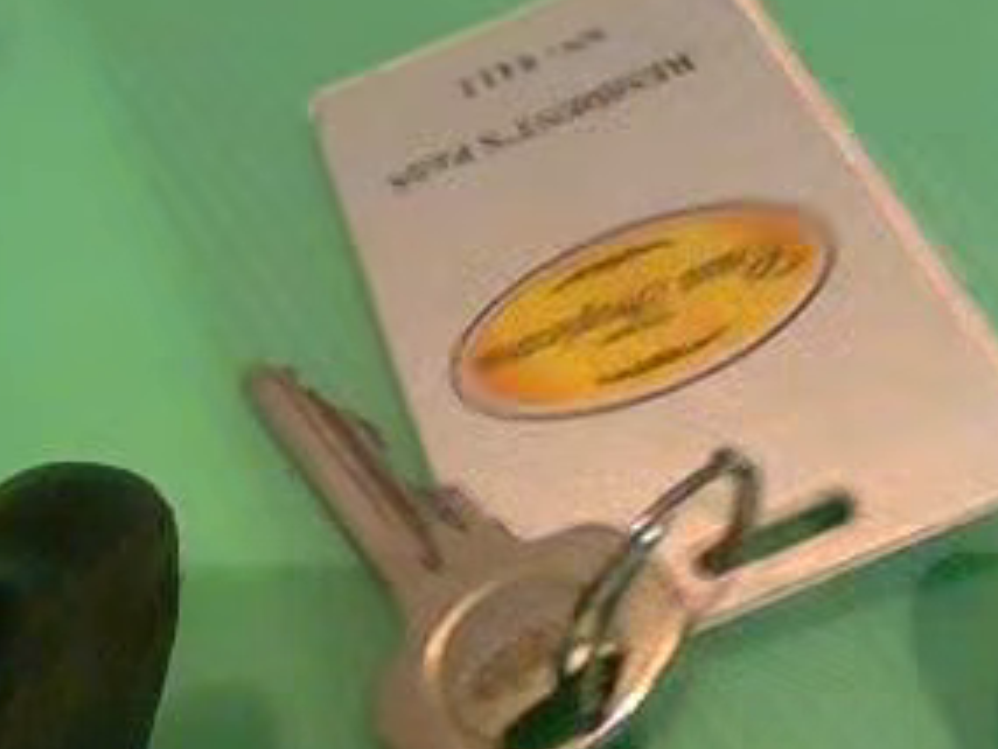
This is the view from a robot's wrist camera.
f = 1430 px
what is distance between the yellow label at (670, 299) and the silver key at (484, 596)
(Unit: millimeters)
38
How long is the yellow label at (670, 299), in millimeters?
38
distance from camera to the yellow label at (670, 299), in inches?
5.4
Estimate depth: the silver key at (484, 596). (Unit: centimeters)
11.6
